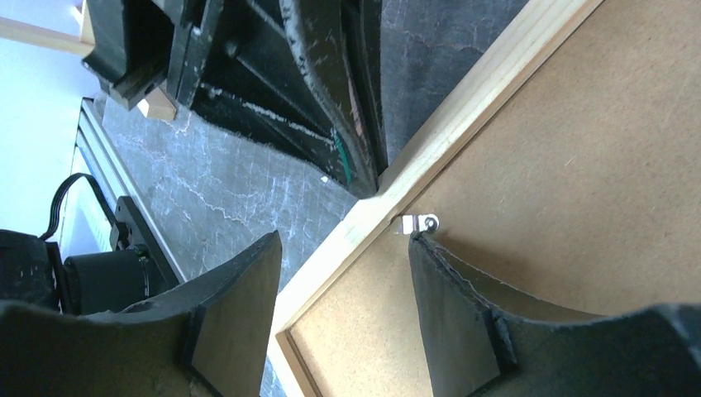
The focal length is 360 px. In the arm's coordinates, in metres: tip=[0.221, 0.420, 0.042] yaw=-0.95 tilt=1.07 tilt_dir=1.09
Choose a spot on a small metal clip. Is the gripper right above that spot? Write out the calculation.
Small metal clip: at (410, 223)
Spot straight below the gripper: (365, 237)
Offset right in the image ≈ 0.018 m
Offset up in the image ≈ 0.006 m
Image right, in the arm's axes = (cos(yaw), sin(yaw)) = (cos(-0.95), sin(-0.95)) = (0.582, -0.813)
Image up, in the arm's axes = (-sin(yaw), cos(yaw)) = (0.813, 0.582)
Move = offset right · image right + offset up · image up = 0.018 · (0.582, -0.813) + 0.006 · (0.813, 0.582) = (0.015, -0.011) m
Goal = tip + move = (0.221, 0.420) + (0.015, -0.011) = (0.236, 0.409) m
Distance to move = √(0.015² + (-0.011)²) = 0.019 m
Lined up (within 0.02 m)? 0.019 < 0.02, so yes
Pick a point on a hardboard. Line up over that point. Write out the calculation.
Hardboard: at (563, 200)
Spot straight below the gripper: (365, 237)
Offset right in the image ≈ 0.076 m
Offset up in the image ≈ 0.016 m
Image right, in the arm's axes = (cos(yaw), sin(yaw)) = (cos(-0.95), sin(-0.95)) = (0.582, -0.813)
Image up, in the arm's axes = (-sin(yaw), cos(yaw)) = (0.813, 0.582)
Move = offset right · image right + offset up · image up = 0.076 · (0.582, -0.813) + 0.016 · (0.813, 0.582) = (0.057, -0.052) m
Goal = tip + move = (0.221, 0.420) + (0.057, -0.052) = (0.278, 0.368) m
Distance to move = √(0.057² + (-0.052)²) = 0.077 m
Lined up already (within 0.02 m)? 0.077 ≥ 0.02, so no
